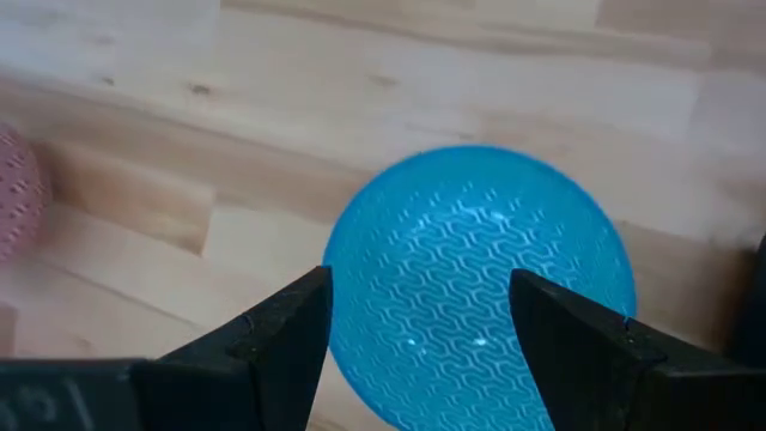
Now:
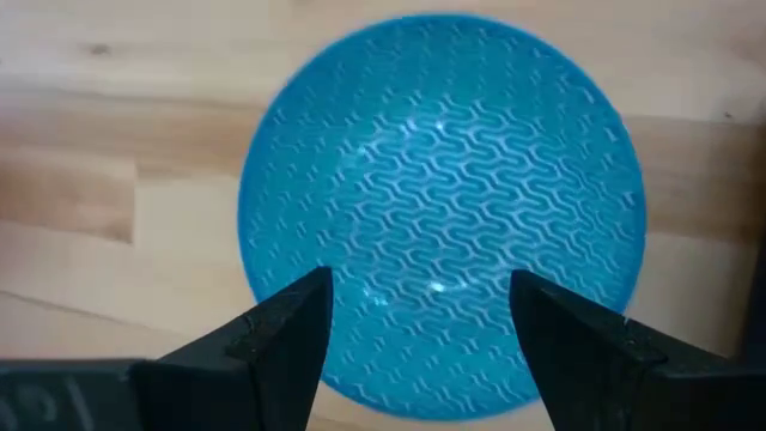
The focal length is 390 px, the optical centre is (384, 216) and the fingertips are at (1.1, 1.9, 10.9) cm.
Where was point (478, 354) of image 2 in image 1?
[489, 400]
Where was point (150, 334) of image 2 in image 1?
[191, 331]
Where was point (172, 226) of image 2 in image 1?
[239, 248]
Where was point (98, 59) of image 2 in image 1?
[198, 97]
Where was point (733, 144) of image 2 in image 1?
[712, 261]
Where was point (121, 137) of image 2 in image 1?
[207, 166]
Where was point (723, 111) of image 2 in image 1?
[709, 235]
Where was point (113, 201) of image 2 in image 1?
[190, 219]
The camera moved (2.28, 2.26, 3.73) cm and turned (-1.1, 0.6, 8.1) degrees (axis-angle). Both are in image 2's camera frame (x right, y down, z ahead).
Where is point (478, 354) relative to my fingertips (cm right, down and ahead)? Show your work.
In image 1: (489, 400)
Lens distortion: small
Without the rotation = (489, 400) rotated by (1.1, -0.6, -8.1) degrees = (508, 374)
Disparity in x = 508 − 478 = 30 px
Pixels from centre = 508 − 384 = 124 px
Depth = (focal length × move right − pixels from centre × move ahead) / disparity = (390 × 2.28 − 124 × 3.73) / 30 = (889.2 − 462.52) / 30 = 426.68 / 30 = 14.2 cm
Right of the camera = (x − centre x) × depth / focal length = (478 − 384) × 14.2 / 390 = 3.4 cm
Down from the camera = (y − centre y) × depth / focal length = (354 − 216) × 14.2 / 390 = 5.0 cm
From the fingertips = (right, down, depth) − fingertips = (3.4, 5.0, 14.2) − (1.1, 1.9, 10.9) = (2.3, 3.1, 3.3) cm
Between the fingers? no
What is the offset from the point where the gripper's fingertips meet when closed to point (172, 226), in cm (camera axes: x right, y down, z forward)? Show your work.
In image 1: (239, 248)
Lens distortion: small
Without the rotation = (239, 248) rotated by (1.1, -0.6, -8.1) degrees = (240, 261)
Disparity in x = 240 − 172 = 68 px
Pixels from centre = 240 − 384 = -144 px
Depth = (focal length × move right − pixels from centre × move ahead) / disparity = (390 × 2.28 − (-144) × 3.73) / 68 = (889.2 − (-537.12)) / 68 = 1426.32 / 68 = 21.0 cm
Right of the camera = (x − centre x) × depth / focal length = (172 − 384) × 21.0 / 390 = -11.4 cm
Down from the camera = (y − centre y) × depth / focal length = (226 − 216) × 21.0 / 390 = 0.5 cm
From the fingertips = (right, down, depth) − fingertips = (-11.4, 0.5, 21.0) − (1.1, 1.9, 10.9) = (-12.5, -1.4, 10.1) cm
Between the fingers? no
